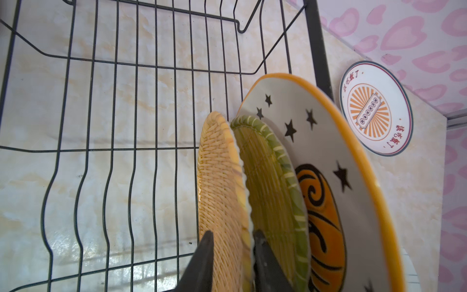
The dish rack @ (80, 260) is the target. How far do I shift sideways and vertically to align?
(1) right by 184 mm, up by 118 mm
(2) left by 184 mm, down by 118 mm
(3) left by 184 mm, up by 118 mm
(4) right by 184 mm, down by 118 mm
Answer: 2
how far left or right do the fingers have to go to be in line with the yellow woven plate @ (276, 200)
(1) left by 31 mm
(2) right by 31 mm
Answer: 2
fingertips to the yellow woven plate @ (276, 200), forward component along the gripper's axis only?
Answer: 21 mm
Going 30 mm along the direction the fingers point: short of the dish rack still?
(1) No
(2) Yes
Answer: 2
